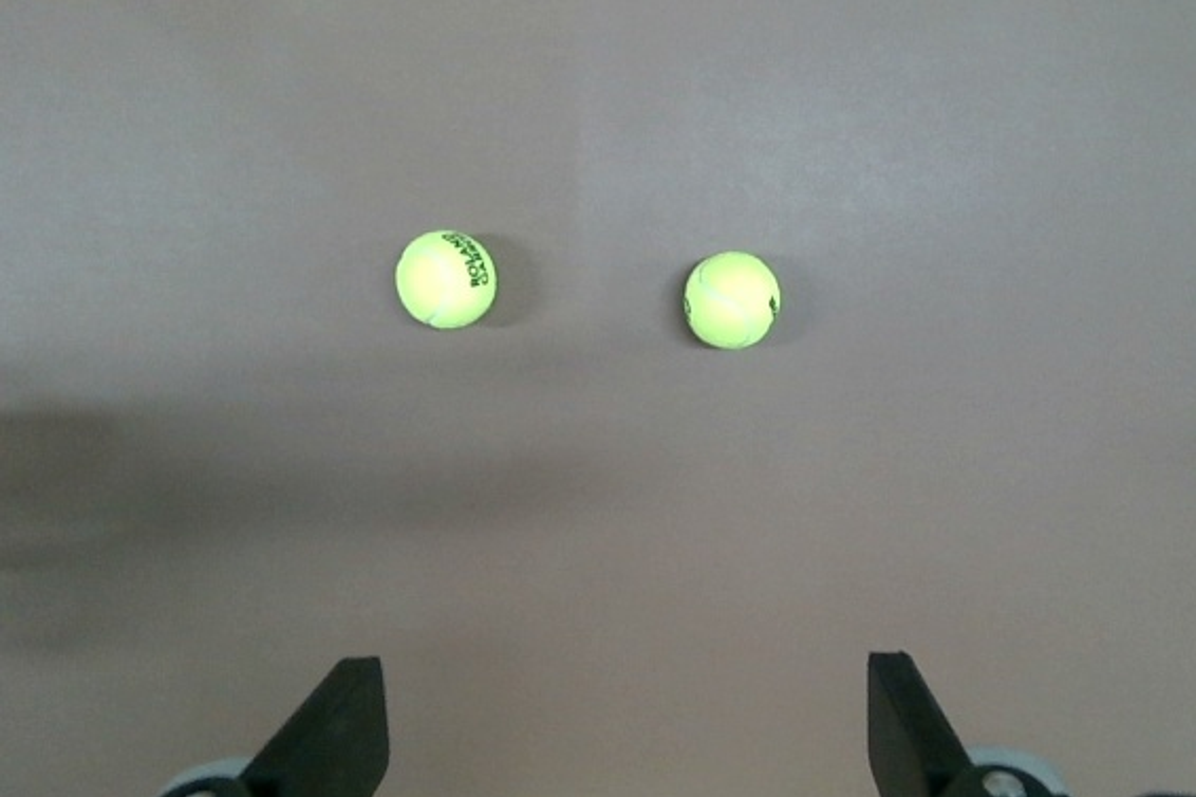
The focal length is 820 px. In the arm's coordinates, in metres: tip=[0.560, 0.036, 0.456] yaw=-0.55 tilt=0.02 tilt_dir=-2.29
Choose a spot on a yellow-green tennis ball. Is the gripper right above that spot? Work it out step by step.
Yellow-green tennis ball: at (444, 273)
Where the gripper would land: (663, 367)
Offset right in the image ~ -0.144 m
Offset up in the image ~ 0.072 m
Image right, in the arm's axes = (cos(yaw), sin(yaw)) = (cos(-0.55), sin(-0.55)) = (0.853, -0.523)
Image up, in the arm's axes = (-sin(yaw), cos(yaw)) = (0.523, 0.853)
Move = offset right * image right + offset up * image up = -0.144 * (0.853, -0.523) + 0.072 * (0.523, 0.853) = (-0.085, 0.137) m
New position = tip + move = (0.560, 0.036) + (-0.085, 0.137) = (0.475, 0.173) m
Distance to move = sqrt((-0.085)**2 + 0.137**2) = 0.161 m
Lined up (within 0.02 m)? 0.161 >= 0.02, so no
